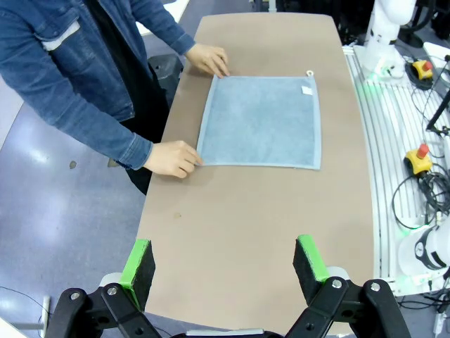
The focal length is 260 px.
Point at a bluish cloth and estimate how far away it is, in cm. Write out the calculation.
Pixel: (261, 121)
Opposite edges: (202, 123), (320, 123)
Size in the image = 320 − 202 = 118 px
Actual size ≈ 35.0 cm
Depth = focal length × actual size / size in the image = 260 × 35.0 / 118 = 77.1 cm
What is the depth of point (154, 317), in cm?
134.0
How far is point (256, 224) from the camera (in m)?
0.601
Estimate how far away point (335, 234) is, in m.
0.558
